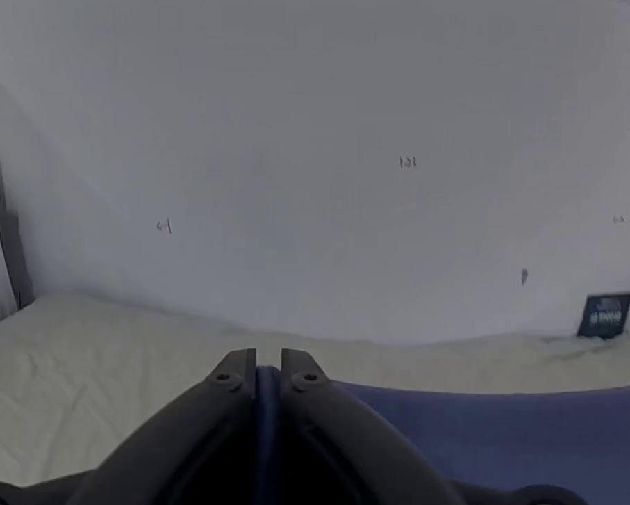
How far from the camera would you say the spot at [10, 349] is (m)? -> Roughly 0.810 m
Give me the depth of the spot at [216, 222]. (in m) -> Roughly 1.011 m
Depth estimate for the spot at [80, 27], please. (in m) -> Roughly 0.848 m
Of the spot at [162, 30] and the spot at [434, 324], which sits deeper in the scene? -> The spot at [434, 324]
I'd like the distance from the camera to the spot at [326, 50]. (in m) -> Roughly 0.815 m
